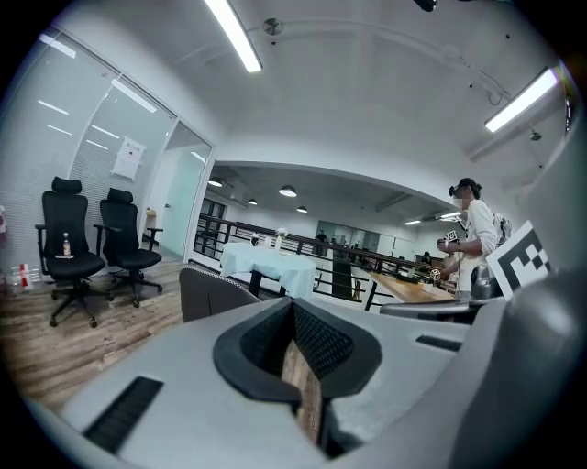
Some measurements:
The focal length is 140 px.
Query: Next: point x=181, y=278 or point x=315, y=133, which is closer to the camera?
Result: point x=181, y=278
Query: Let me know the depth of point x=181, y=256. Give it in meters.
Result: 2.25 m
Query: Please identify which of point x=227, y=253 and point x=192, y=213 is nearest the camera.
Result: point x=227, y=253
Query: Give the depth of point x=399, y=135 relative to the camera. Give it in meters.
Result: 1.82 m
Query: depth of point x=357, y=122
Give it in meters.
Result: 1.98 m
